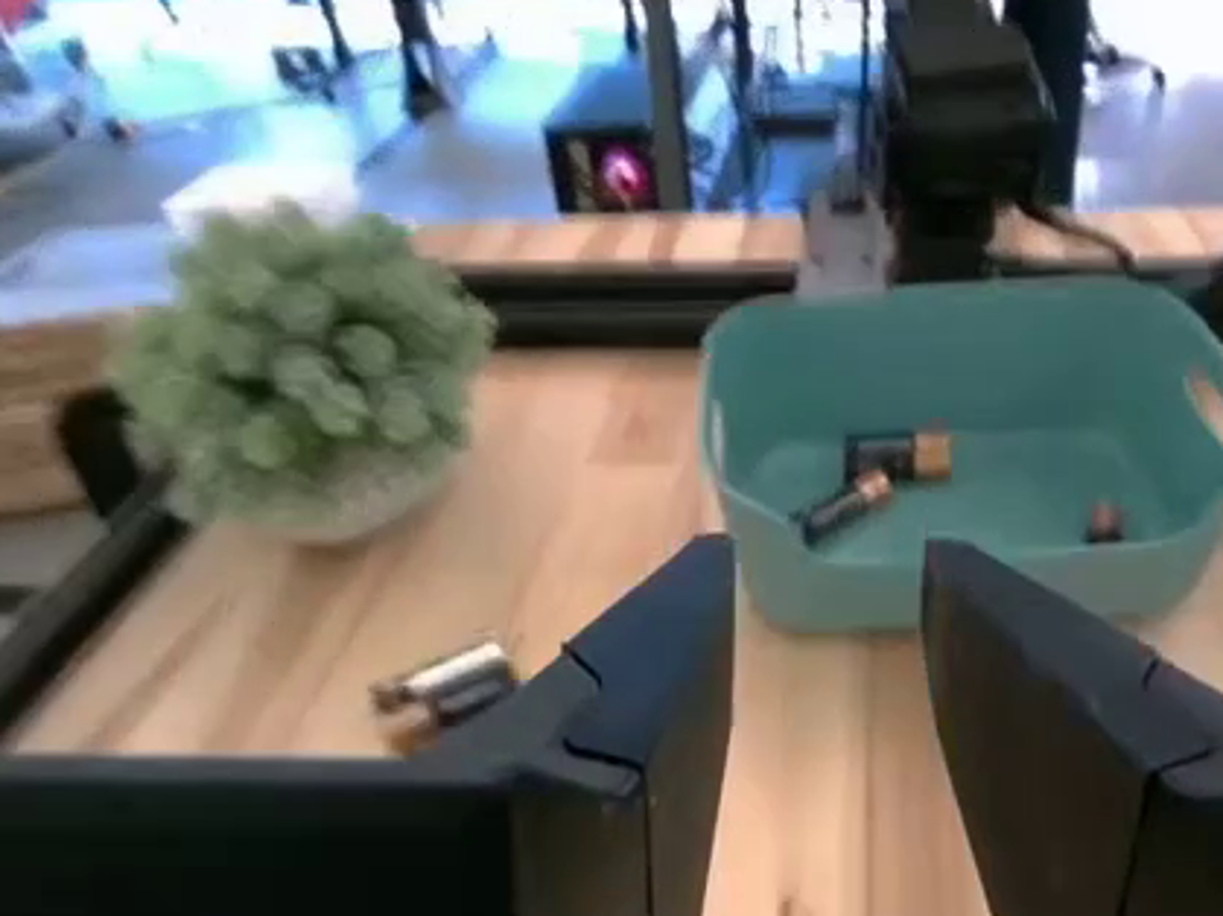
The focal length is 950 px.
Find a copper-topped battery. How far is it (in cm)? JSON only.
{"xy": [900, 453], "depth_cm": 43.6}
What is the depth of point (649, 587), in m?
0.089
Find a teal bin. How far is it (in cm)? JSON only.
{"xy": [1069, 371], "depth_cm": 43.9}
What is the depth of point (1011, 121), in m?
0.451
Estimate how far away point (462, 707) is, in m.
0.338
